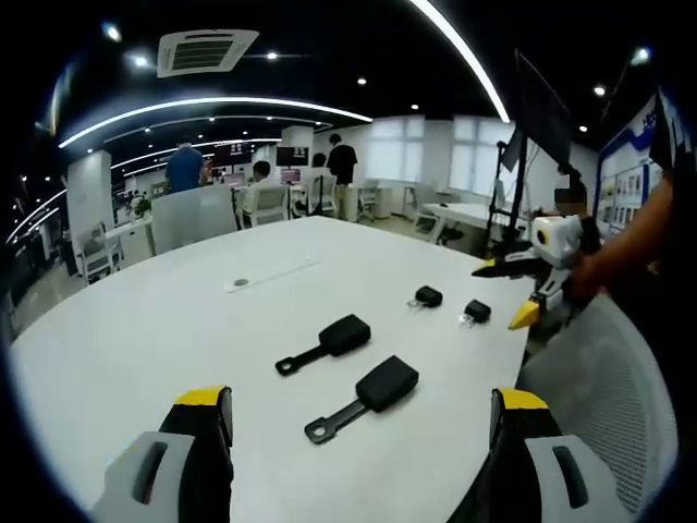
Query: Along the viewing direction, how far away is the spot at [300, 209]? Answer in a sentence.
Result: The camera is 3.002 m from the spot at [300, 209].
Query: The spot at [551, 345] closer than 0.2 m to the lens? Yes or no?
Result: no
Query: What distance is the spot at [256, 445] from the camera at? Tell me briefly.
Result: Somewhere near 0.186 m.
